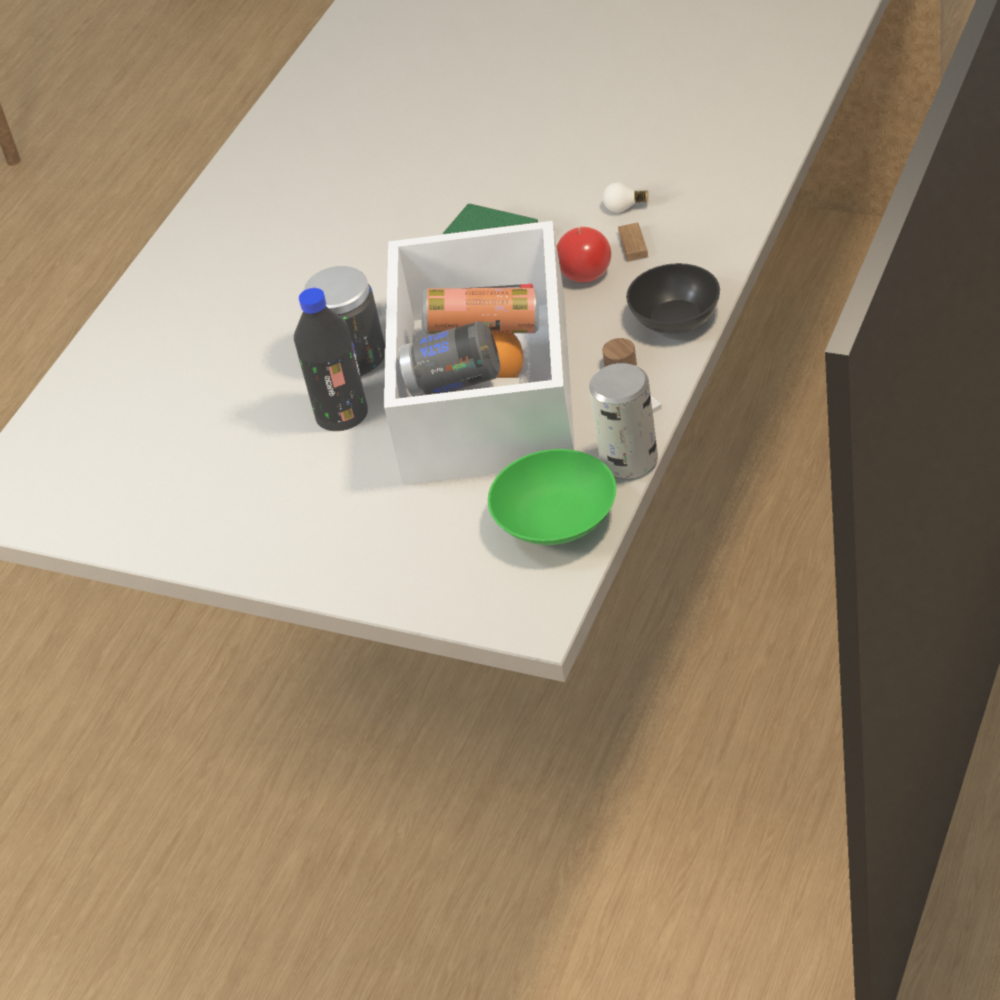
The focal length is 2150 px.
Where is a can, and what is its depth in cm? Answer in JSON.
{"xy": [624, 420], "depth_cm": 235.9}
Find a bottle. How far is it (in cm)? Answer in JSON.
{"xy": [329, 364], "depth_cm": 248.0}
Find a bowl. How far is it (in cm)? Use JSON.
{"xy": [552, 496], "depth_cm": 241.8}
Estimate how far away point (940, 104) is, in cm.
200.3
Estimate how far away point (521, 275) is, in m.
2.628
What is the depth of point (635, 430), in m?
2.373
